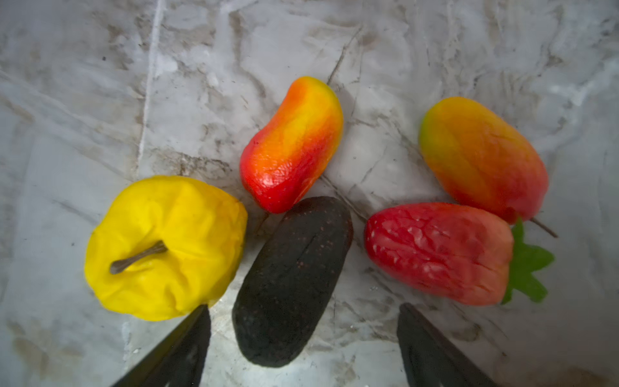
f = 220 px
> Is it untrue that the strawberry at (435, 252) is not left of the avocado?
no
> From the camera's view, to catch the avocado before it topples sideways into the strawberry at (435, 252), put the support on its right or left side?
right
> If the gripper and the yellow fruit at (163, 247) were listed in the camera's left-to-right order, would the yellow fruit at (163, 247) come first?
yes
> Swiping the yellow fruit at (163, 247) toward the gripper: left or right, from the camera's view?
right
